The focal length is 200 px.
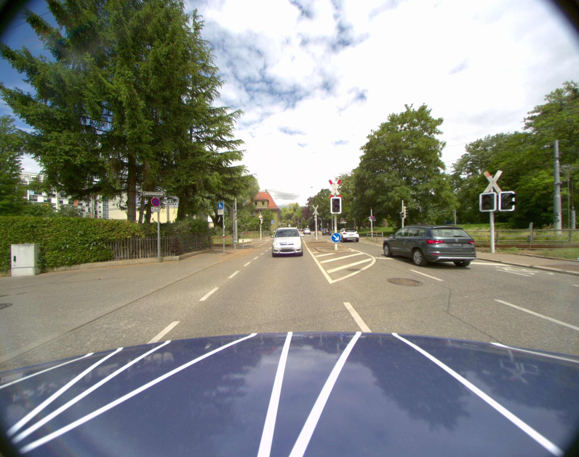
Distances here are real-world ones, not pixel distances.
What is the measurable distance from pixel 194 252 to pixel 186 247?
66 centimetres

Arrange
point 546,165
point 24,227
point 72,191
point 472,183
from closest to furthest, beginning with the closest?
point 24,227 → point 72,191 → point 546,165 → point 472,183

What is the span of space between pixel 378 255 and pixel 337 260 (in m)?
3.28

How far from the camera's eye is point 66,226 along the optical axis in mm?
8034

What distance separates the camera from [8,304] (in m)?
4.93

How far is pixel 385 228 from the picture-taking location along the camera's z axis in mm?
55522

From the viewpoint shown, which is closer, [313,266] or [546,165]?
[313,266]

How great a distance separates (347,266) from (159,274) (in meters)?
7.33

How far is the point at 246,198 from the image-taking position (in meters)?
43.2

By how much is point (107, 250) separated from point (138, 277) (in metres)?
2.84

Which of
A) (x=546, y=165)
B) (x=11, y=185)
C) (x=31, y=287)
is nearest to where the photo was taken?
(x=31, y=287)

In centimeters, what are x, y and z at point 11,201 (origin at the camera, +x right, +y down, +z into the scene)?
(-3903, -405, 2844)

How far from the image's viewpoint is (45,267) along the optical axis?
7.87 meters

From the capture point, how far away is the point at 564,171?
2000 centimetres

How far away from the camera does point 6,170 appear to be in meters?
28.4

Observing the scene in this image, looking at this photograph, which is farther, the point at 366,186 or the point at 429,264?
the point at 366,186

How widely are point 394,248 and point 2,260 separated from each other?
609 inches

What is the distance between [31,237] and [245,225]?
35.1 m

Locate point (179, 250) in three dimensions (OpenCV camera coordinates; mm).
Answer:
(-5655, 1016, 10317)

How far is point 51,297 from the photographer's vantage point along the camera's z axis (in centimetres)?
539

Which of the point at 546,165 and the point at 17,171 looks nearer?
the point at 546,165

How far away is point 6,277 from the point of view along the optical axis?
7.51 meters

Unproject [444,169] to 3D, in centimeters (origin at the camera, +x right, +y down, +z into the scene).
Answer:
(1907, -754, 2522)
